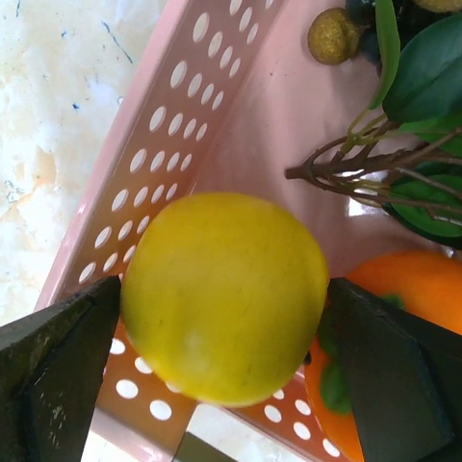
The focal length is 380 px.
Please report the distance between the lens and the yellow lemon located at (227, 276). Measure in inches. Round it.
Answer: 4
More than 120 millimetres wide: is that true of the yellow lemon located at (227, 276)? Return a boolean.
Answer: false
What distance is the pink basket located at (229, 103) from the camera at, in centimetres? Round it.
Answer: 18
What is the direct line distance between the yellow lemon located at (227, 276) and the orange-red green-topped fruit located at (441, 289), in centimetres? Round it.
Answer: 7
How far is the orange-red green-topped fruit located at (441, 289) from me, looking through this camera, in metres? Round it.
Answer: 0.13
